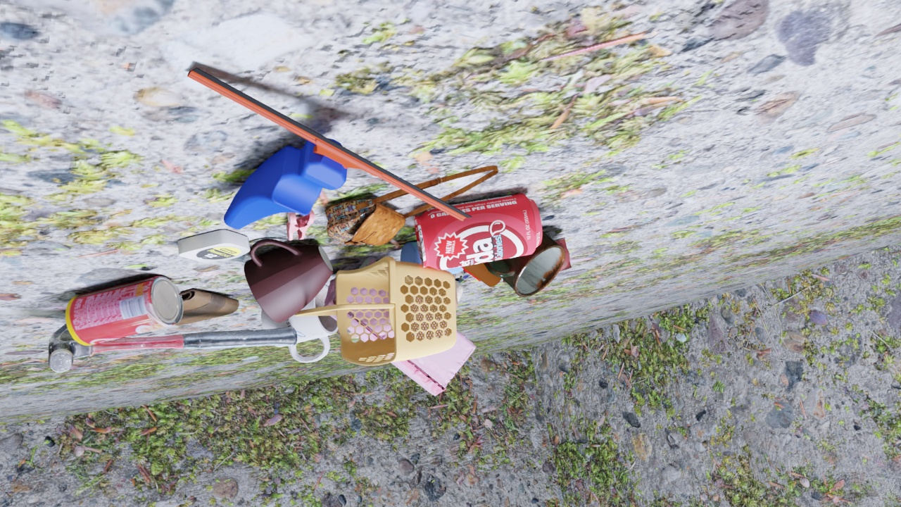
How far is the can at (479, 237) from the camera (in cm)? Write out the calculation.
Edge pixels: (417, 244), (541, 220)
True size ≈ 14.9 cm
Apparent size = sqrt((541 - 417)^2 + (244 - 220)^2) = 126 px
Focal length ≈ 650 px
Depth = focal length * true size / apparent size = 650 * 14.9 / 126 = 76.9 cm
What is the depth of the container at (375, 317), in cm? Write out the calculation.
Edge pixels: (295, 315), (455, 286)
True size ≈ 20.9 cm
Apparent size = sqrt((455 - 295)^2 + (315 - 286)^2) = 163 px
Depth = focal length * true size / apparent size = 650 * 20.9 / 163 = 83.3 cm
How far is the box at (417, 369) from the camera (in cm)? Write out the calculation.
Edge pixels: (332, 281), (448, 383)
True size ≈ 23.6 cm
Apparent size = sqrt((448 - 332)^2 + (383 - 281)^2) = 154 px
Depth = focal length * true size / apparent size = 650 * 23.6 / 154 = 99.6 cm
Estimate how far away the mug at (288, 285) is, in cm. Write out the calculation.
Edge pixels: (244, 272), (332, 272)
True size ≈ 10.8 cm
Apparent size = 332 - 244 = 88 px
Depth = focal length * true size / apparent size = 650 * 10.8 / 88 = 79.8 cm
